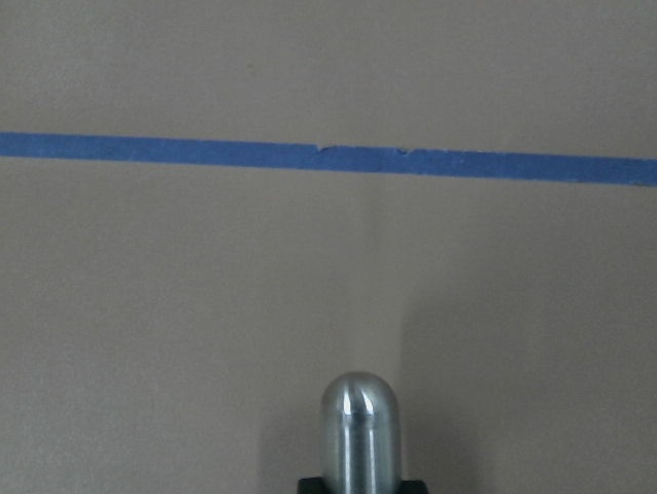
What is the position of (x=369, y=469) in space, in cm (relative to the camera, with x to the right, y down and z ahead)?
(1.2, 6.7, 14.4)

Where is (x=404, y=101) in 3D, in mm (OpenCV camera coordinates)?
(29, -55, 183)

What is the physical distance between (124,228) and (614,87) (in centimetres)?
19.6

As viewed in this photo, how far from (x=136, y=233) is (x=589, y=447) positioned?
0.638ft

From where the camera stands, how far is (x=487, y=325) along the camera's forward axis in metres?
0.182

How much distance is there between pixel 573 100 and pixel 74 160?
0.643 ft

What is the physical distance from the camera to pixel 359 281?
0.186m

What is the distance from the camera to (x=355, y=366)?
0.610 ft

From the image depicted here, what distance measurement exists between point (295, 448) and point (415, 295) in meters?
0.077

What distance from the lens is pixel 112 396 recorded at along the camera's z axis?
19.6cm

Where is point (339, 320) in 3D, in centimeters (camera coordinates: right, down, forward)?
(0.4, 2.9, 18.7)

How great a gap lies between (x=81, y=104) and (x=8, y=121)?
32mm

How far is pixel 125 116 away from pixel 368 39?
0.101 metres

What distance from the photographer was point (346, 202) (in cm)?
18.6

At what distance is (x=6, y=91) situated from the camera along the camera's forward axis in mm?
196

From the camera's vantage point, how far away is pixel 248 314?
19.0cm

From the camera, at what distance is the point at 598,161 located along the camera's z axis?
178mm

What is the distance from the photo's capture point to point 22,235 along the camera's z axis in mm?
197
